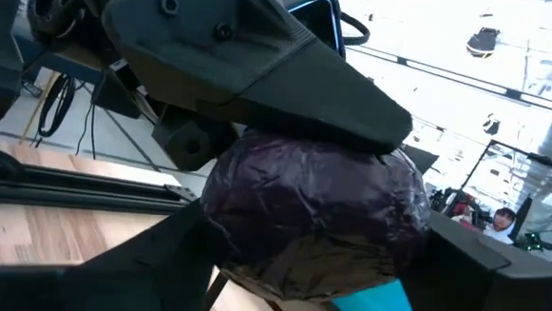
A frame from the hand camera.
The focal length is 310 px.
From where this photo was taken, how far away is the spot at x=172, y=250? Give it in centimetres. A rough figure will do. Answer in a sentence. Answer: The spot at x=172, y=250 sits 7 centimetres from the camera.
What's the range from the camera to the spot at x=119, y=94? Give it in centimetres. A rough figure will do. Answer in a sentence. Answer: From where the picture was taken, the spot at x=119, y=94 is about 21 centimetres away.
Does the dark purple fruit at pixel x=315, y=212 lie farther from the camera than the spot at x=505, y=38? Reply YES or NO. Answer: NO
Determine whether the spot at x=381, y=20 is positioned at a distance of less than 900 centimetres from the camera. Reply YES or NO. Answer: YES
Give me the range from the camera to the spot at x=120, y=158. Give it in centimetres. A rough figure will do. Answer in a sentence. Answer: Looking through the camera, the spot at x=120, y=158 is about 275 centimetres away.
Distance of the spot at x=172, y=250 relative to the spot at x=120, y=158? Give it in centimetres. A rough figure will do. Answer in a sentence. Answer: The actual distance between the spot at x=120, y=158 and the spot at x=172, y=250 is close to 302 centimetres.
